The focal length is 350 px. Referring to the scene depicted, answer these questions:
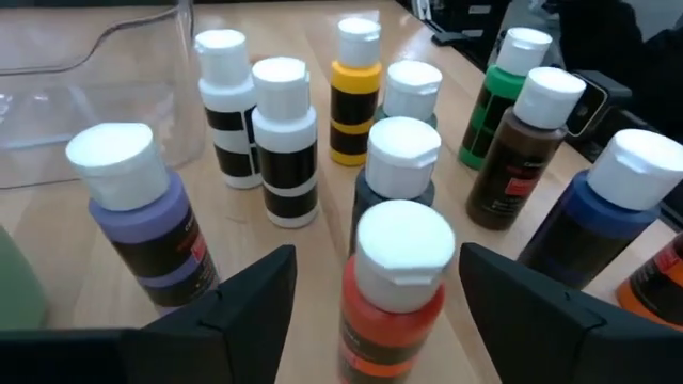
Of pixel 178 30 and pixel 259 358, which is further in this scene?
pixel 178 30

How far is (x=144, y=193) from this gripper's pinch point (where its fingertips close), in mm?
87

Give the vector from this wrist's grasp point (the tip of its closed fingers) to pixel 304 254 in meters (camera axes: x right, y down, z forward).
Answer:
(-0.034, 0.017, 0.101)

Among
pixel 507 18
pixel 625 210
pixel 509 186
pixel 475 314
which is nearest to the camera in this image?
pixel 475 314

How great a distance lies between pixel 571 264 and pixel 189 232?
0.573 feet

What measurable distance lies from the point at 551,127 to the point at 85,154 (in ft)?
0.667

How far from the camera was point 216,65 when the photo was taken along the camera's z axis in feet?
0.614

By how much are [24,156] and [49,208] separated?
0.071 meters

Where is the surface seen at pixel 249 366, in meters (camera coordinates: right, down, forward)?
(-0.019, 0.034, 0.069)

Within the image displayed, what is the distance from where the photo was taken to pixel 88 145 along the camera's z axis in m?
0.116

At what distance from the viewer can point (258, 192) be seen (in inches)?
9.61

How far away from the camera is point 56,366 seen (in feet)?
0.119

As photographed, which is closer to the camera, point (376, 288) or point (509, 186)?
point (376, 288)

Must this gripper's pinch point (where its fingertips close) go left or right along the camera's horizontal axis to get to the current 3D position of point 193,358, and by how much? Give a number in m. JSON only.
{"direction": "left", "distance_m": 0.032}

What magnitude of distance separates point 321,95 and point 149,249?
0.248m

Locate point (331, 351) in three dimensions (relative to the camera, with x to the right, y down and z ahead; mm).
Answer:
(-7, 78, 173)

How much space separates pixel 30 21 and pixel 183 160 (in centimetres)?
38.9

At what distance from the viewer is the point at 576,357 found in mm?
60

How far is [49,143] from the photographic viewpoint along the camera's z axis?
271 millimetres

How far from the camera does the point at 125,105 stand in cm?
21.2

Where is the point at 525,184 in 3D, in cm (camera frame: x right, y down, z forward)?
(10.4, -0.7, 19.8)

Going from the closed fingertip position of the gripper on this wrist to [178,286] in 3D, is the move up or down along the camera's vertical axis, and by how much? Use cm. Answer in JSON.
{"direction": "down", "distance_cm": 2.2}

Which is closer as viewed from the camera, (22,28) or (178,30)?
(178,30)

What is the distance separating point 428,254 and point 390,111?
10.2cm

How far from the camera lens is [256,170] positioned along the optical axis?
0.237 m

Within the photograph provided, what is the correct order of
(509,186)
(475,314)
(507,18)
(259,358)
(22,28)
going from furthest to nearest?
(507,18) > (22,28) > (509,186) > (475,314) > (259,358)

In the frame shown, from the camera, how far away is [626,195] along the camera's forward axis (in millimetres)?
135
